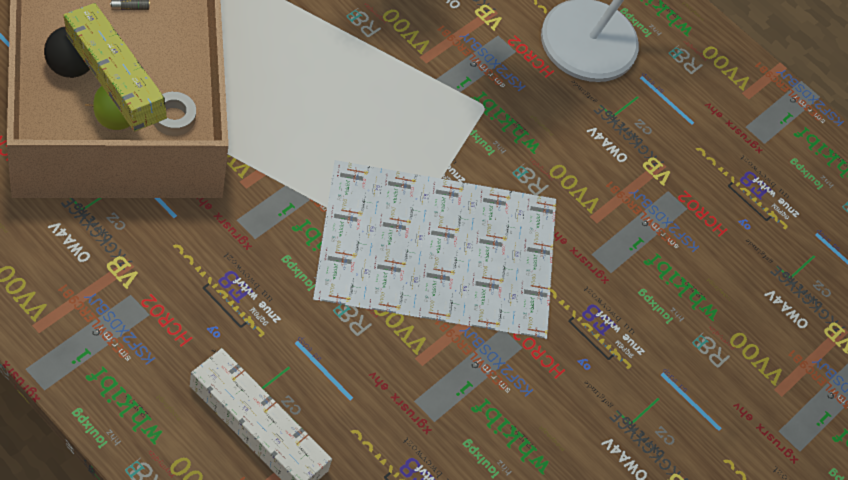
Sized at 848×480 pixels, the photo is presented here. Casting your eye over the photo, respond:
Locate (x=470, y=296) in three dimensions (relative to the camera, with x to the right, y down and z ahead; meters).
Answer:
(0.059, 0.071, 2.061)

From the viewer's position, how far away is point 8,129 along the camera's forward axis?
6.334ft

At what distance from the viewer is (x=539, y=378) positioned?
201.9 centimetres

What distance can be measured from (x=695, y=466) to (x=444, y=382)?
32.4cm

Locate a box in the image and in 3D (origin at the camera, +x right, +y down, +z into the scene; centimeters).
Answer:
(258, 419), at (-19.1, 20.8, 188.6)

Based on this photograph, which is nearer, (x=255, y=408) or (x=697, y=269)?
(x=255, y=408)

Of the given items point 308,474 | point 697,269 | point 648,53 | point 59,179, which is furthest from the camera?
point 648,53

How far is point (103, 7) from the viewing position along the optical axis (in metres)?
2.188

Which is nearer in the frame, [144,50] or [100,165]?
[100,165]

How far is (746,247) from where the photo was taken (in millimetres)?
2171

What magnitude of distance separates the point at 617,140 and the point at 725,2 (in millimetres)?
1176

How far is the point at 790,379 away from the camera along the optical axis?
6.822ft

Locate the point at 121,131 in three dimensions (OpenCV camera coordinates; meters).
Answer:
(-0.388, -0.139, 2.094)

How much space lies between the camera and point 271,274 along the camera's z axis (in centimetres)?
202.9

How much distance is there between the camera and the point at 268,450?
1.869 meters

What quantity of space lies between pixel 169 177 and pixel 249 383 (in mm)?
291

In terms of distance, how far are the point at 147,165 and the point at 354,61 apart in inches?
14.38

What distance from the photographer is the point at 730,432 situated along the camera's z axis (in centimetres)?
202.6
